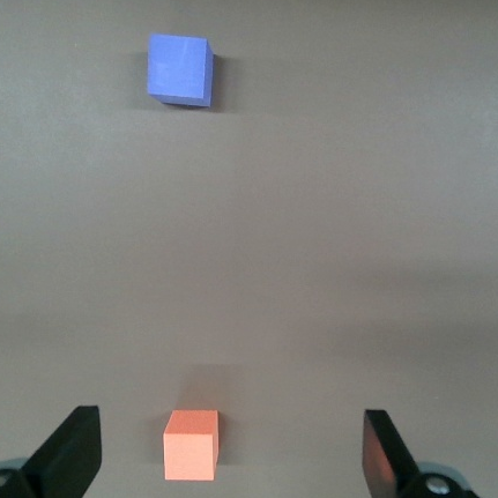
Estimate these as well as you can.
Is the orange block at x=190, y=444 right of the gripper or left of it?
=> Left, as far as I can tell.
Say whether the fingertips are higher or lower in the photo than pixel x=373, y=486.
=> The fingertips are higher in the photo.
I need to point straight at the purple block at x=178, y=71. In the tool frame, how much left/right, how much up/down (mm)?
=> It's 78 mm left and 217 mm up in the gripper's frame.
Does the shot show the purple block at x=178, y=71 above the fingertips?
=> Yes.
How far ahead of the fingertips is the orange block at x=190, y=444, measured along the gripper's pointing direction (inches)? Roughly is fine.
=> About 14 in, forward only.
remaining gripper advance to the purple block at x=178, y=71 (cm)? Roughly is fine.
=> Still 34 cm.
